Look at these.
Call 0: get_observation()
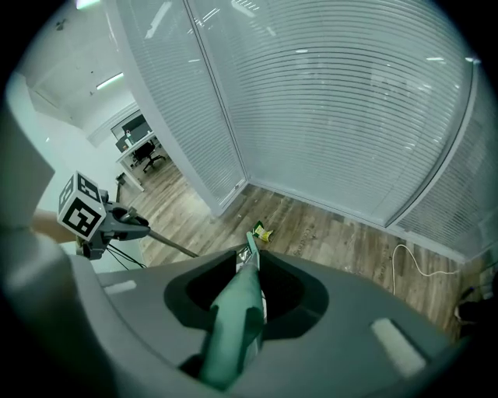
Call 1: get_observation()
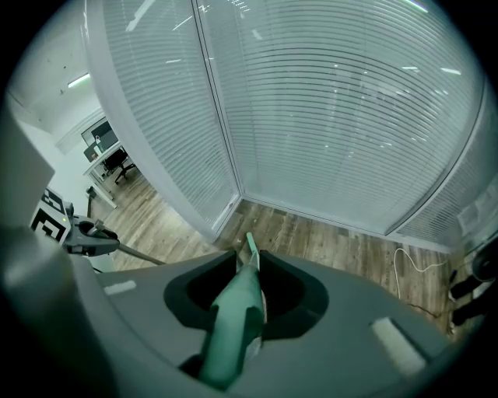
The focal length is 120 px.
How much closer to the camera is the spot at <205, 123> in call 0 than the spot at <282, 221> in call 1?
19.3 centimeters.
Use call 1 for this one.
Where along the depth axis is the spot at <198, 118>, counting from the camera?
46.0 centimeters.
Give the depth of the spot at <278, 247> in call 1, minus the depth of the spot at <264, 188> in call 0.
-36.9 centimeters.
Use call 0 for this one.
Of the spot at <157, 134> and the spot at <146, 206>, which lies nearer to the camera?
The spot at <157, 134>.
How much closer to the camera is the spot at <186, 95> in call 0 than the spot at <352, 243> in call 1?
15.2 centimeters.
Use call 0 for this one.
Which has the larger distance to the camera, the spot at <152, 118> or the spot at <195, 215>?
The spot at <195, 215>.
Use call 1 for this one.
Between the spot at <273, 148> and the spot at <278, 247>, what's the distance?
60.6 centimeters.
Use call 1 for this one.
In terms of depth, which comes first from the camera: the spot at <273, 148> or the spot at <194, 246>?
The spot at <273, 148>.
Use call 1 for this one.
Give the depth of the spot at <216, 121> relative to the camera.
55.2 centimeters.
